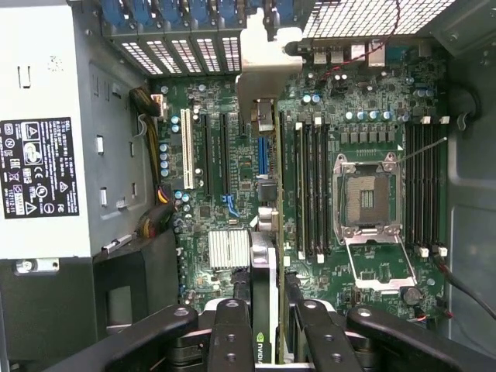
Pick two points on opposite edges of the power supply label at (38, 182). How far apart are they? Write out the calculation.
Physical size ≈ 6.4 cm
Edges: (35, 119), (41, 217)
Size in the image = √((41 − 35)² + (217 − 119)²) = 98 px
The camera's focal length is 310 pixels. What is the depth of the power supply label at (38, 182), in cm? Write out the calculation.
Depth = focal length × physical size ÷ size in the image = 310 × 6.4 ÷ 98 = 20.2 cm
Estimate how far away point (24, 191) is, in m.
0.199
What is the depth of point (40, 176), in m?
0.198
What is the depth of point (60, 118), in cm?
19.5
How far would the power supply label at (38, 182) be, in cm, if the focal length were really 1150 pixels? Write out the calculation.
Depth = focal length × physical size ÷ size in the image = 1150 × 6.4 ÷ 98 = 75.1 cm
